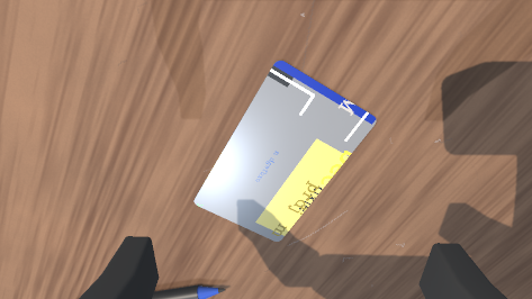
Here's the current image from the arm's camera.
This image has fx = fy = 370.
Q: Relative to my fingertips, how far to the side is point column 151, row 208 in centimeters? Tell me briefly.
A: 6.9cm to the left, more or less.
Q: Which way should the end effector shift to line up with point column 93, row 195, left or right? Tell me briefly.
A: Left, that's it.
Q: how far ahead of the gripper tips is the card near column 282, row 152 along its axis
Give it in centimeters. Tell me briefly.
A: 6.5cm or so.
Q: Report the distance point column 423, row 238 lies ahead of the fingertips along the gripper's heading. Give it in centimeters. Tell me briefly.
A: Something like 6.6cm.
Q: Tell me the sideways offset of point column 423, row 238 relative to the end effector. Give it in centimeters. Tell me briefly.
A: Should be 8.1cm to the right.
